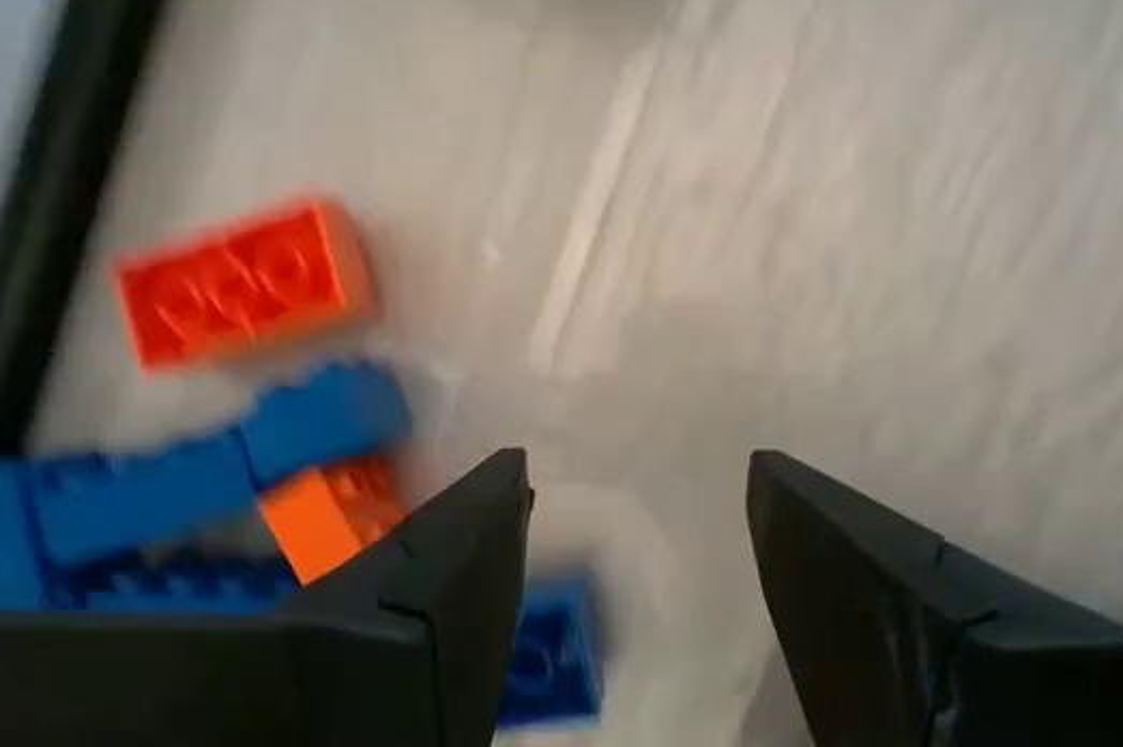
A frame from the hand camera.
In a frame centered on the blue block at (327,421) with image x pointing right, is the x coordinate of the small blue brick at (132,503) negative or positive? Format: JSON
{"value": "negative"}

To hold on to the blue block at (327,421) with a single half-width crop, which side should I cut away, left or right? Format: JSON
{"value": "right"}

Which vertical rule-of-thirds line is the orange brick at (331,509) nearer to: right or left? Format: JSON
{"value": "left"}

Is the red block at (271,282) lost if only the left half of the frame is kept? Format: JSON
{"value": "no"}

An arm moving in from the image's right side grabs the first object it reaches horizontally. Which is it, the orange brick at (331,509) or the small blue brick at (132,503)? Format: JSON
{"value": "the orange brick"}

